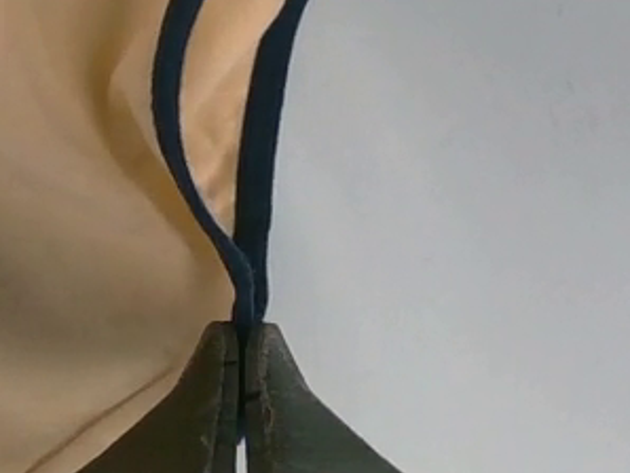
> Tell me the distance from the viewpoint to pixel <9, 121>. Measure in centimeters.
15.0 cm.
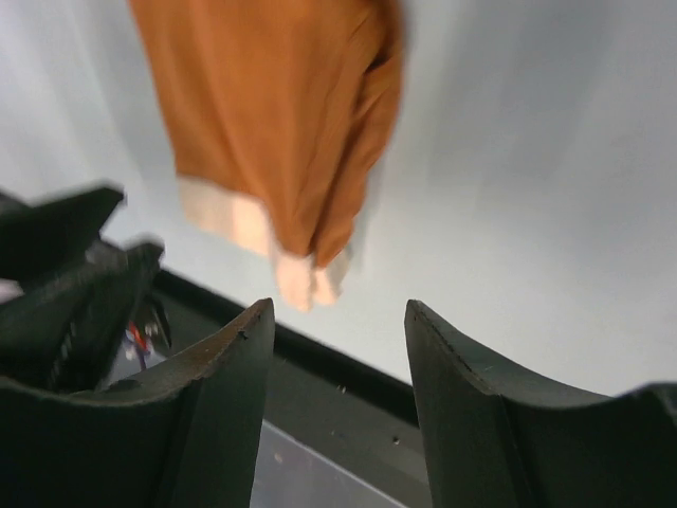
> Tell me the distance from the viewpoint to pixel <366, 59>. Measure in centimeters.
17.1 cm.
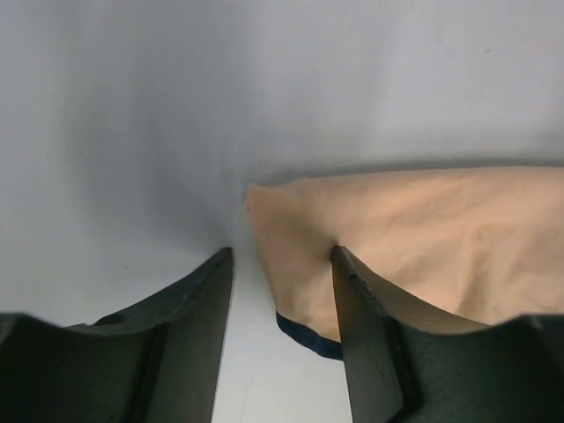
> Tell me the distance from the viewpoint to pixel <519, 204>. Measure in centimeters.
16.0 cm.
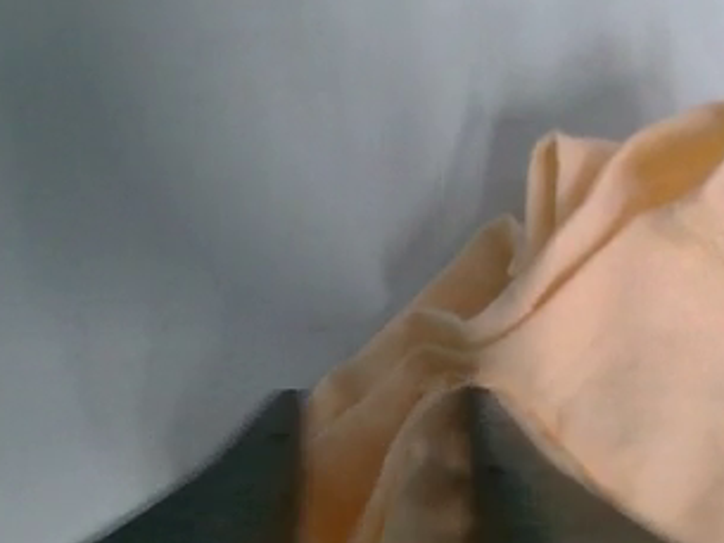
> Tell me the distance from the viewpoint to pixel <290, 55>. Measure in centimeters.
15.5 cm.
